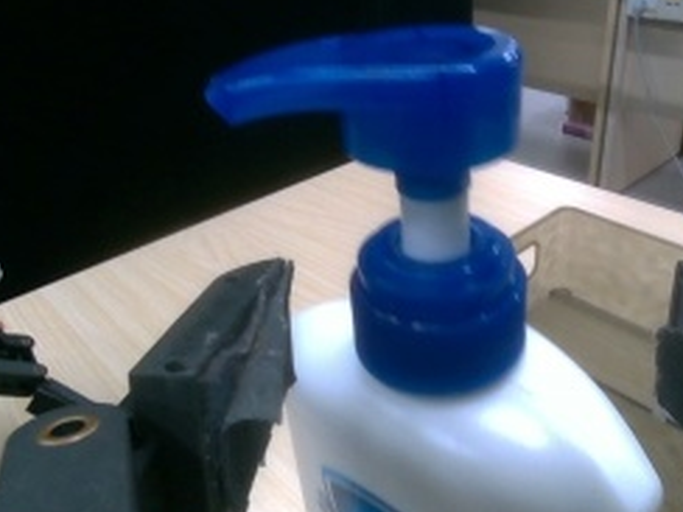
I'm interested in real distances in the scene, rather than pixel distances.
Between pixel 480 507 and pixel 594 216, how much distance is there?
368 mm

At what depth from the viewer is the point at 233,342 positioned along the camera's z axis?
0.266 feet

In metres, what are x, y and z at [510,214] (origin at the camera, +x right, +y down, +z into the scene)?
(0.173, -0.043, 0.606)

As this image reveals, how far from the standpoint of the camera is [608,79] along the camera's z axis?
1640 mm

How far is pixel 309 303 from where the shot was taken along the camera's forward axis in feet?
1.668

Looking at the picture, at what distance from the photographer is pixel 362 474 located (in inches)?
5.35

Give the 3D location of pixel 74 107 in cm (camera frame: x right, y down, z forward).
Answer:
(-50.1, -28.2, 122.8)

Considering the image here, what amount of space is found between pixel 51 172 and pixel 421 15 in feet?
2.977

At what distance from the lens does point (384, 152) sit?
0.332ft

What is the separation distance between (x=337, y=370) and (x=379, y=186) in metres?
0.562

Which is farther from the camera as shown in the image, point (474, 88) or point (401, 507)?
point (401, 507)

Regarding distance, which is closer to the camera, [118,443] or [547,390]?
[118,443]

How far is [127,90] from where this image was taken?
128.4cm

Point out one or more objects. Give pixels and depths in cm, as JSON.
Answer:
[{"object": "bottle", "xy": [460, 454], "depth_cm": 12.0}, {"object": "bin", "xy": [611, 300], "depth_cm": 44.8}]

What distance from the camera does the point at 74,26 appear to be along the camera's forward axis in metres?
1.177

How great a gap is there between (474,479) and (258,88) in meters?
0.083

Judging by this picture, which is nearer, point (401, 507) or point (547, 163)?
point (401, 507)

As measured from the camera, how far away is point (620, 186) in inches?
74.97
